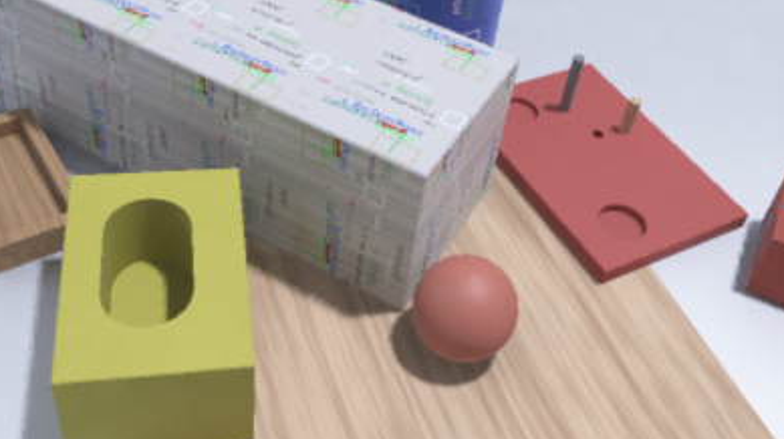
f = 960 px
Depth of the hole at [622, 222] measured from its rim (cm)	0.5 centimetres
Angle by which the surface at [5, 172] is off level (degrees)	0 deg
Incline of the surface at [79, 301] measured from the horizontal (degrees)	0 deg
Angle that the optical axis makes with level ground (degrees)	46 deg
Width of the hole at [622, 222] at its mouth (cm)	2.2 centimetres
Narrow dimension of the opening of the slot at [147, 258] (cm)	3.0 centimetres
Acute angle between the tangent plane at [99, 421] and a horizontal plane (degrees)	90 deg
